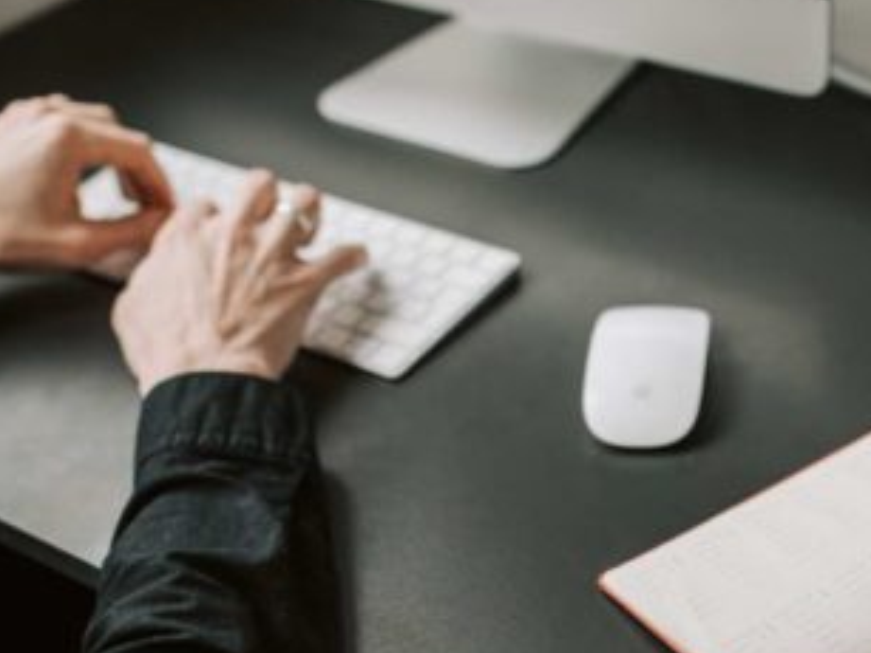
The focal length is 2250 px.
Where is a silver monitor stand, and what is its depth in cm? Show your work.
Position in the image: (478, 95)
Endpoints: (319, 97), (622, 80)
Span in pixels = √((622 − 319)² + (97 − 80)²) = 303 px
Real span ≈ 18.8 cm
Distance = focal length × real span / span in pixels = 2250 × 18.8 / 303 = 139.6 cm
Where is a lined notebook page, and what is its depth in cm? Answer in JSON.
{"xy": [861, 557], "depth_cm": 101.4}
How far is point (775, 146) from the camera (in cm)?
134.3
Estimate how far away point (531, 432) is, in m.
1.124
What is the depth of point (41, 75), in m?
1.468
